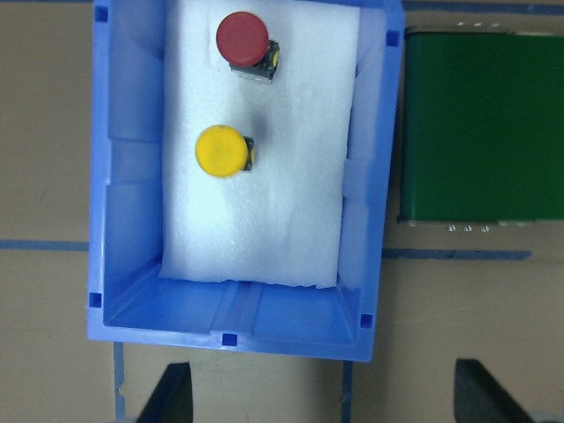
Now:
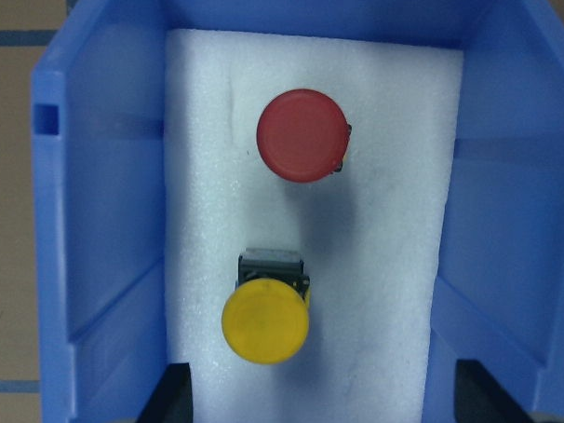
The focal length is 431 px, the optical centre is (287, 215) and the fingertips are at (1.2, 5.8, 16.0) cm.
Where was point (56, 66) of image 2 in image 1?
out of view
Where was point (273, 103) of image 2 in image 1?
[225, 19]
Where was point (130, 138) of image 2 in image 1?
[143, 47]
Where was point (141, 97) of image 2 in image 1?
[151, 27]
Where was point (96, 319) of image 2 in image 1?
[122, 139]
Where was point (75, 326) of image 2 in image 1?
[112, 132]
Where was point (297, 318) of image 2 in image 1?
[240, 146]
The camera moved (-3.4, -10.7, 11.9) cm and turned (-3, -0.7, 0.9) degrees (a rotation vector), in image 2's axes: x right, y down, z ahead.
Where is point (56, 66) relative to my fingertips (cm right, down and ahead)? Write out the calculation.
Match in image 1: out of view, so can't triangulate
Depth by eye ≈ 14.6 cm
Right of the camera = (x - centre x) * depth / focal length = (56 - 287) * 14.6 / 431 = -7.8 cm
Down from the camera = (y - centre y) * depth / focal length = (66 - 215) * 14.6 / 431 = -5.0 cm
Offset = (right, down, depth) - fingertips = (-7.8, -5.0, 14.6) - (1.2, 5.8, 16.0) = (-9.0, -10.8, -1.4) cm
If I closed now, would that point be between the fingertips? no
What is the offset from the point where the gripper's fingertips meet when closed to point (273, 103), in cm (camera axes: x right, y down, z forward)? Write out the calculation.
Match in image 1: (225, 19)
Lens distortion: small
Without the rotation = (225, 19) rotated by (3, 0.7, -0.9) degrees = (226, -8)
Parallax in y = -8 - 103 = -111 px
Pixels from centre = -8 - 215 = -223 px
Depth = (focal length * move down - pixels from centre * move ahead) / parallax = (431 * (-10.7) - (-223) * 11.9) / (-111) = (-4611.7 - (-2653.7)) / (-111) = -1958 / (-111) = 17.6 cm
Right of the camera = (x - centre x) * depth / focal length = (273 - 287) * 17.6 / 431 = -0.6 cm
Down from the camera = (y - centre y) * depth / focal length = (103 - 215) * 17.6 / 431 = -4.6 cm
Offset = (right, down, depth) - fingertips = (-0.6, -4.6, 17.6) - (1.2, 5.8, 16.0) = (-1.8, -10.4, 1.6) cm
If I closed now, would that point be between the fingertips? no
